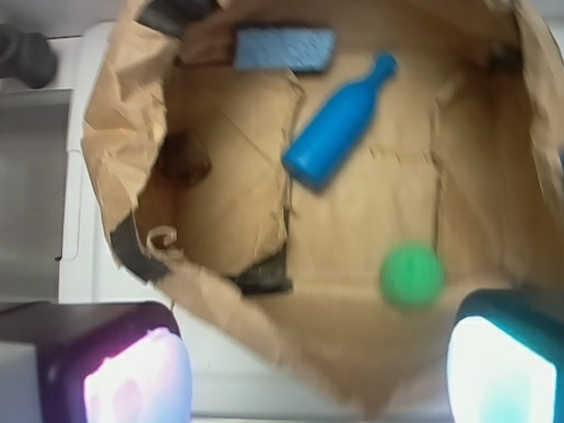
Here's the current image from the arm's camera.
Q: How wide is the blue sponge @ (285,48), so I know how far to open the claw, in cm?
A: 2.9cm
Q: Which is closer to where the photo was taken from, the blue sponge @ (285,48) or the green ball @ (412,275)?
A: The green ball
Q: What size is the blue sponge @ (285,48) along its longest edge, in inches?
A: 2.8in
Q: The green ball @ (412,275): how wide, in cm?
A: 3.9cm
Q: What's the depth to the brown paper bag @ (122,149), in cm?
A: 16.0cm
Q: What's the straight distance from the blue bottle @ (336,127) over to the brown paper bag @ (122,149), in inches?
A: 5.3in
